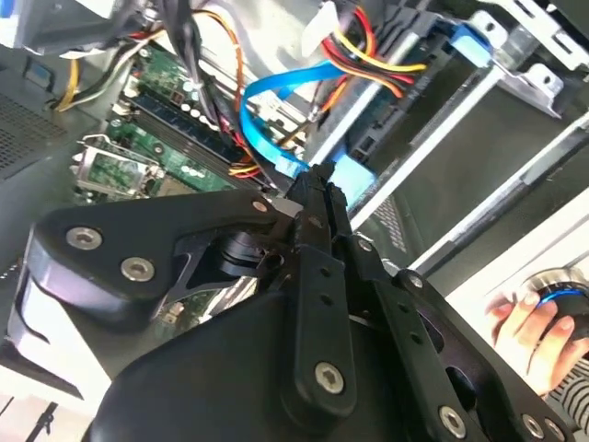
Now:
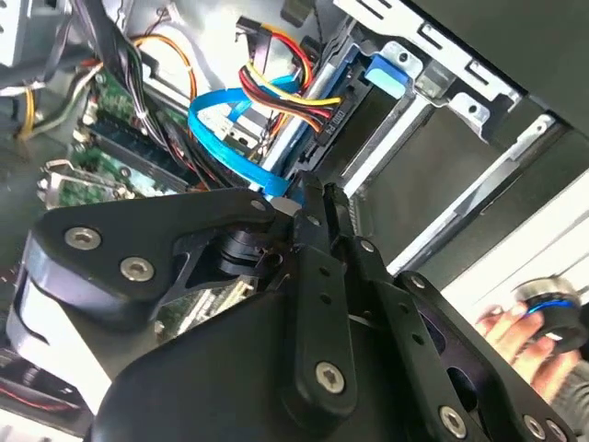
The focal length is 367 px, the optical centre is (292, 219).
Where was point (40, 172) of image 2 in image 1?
[76, 145]
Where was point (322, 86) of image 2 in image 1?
[405, 53]
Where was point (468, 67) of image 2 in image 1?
[555, 36]
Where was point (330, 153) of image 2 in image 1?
[405, 119]
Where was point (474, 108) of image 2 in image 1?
[548, 79]
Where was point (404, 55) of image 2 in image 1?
[490, 25]
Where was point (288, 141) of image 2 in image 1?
[361, 108]
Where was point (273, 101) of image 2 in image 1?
[358, 66]
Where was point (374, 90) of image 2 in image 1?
[455, 59]
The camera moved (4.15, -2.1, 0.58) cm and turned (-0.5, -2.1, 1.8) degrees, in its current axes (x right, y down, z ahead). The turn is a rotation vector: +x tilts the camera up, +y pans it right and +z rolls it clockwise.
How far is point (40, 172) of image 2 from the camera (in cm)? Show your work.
Match in image 1: (76, 145)
Lens distortion: small
Corrected for the turn = (76, 145) rotated by (0.5, 2.1, -1.8) degrees = (91, 150)
Shift in x = 91 − 40 = 51 px
Pixels from centre = 91 − 292 = -201 px
Depth = (focal length × move right − pixels from centre × move ahead) ÷ shift = (367 × 4.15 − (-201) × 0.58) ÷ 51 = (1523.05 − (-116.58)) ÷ 51 = 1639.63 ÷ 51 = 32.1 cm
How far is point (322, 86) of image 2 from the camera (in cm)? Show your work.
Match in image 1: (405, 53)
Lens distortion: small
Corrected for the turn = (405, 53) rotated by (0.5, 2.1, -1.8) degrees = (415, 43)
Shift in x = 415 − 322 = 93 px
Pixels from centre = 415 − 292 = 123 px
Depth = (focal length × move right − pixels from centre × move ahead) ÷ shift = (367 × 4.15 − 123 × 0.58) ÷ 93 = (1523.05 − 71.34) ÷ 93 = 1451.71 ÷ 93 = 15.6 cm
